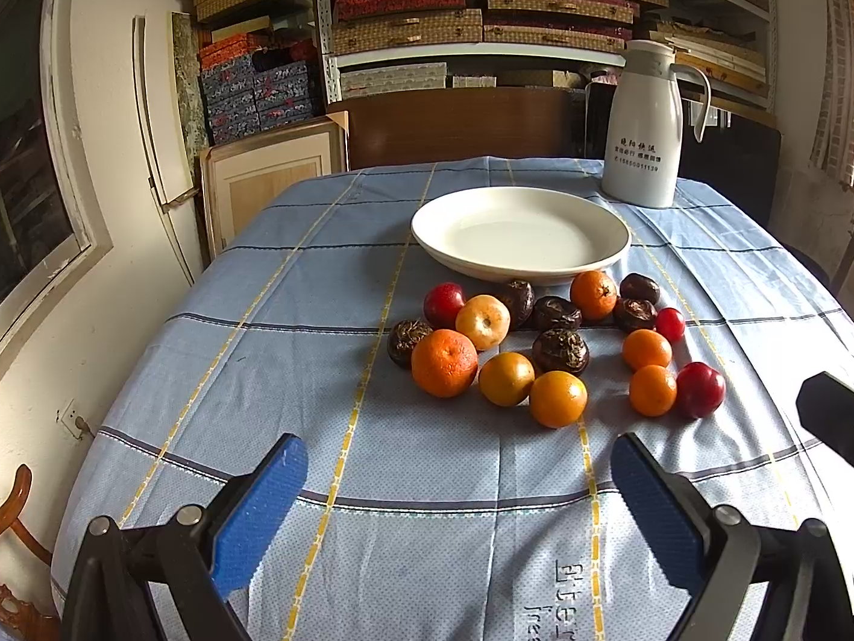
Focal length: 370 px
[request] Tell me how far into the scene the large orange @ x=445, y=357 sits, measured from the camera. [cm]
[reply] 24.3
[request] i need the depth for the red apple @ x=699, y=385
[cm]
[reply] 21.8
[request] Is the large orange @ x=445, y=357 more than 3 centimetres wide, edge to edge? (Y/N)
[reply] Y.
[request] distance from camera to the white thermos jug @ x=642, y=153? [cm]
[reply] 50.5
